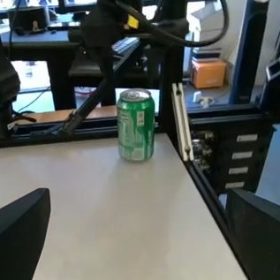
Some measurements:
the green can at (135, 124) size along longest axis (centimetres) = 12.5
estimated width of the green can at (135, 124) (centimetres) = 6.3
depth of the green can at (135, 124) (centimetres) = 47.5
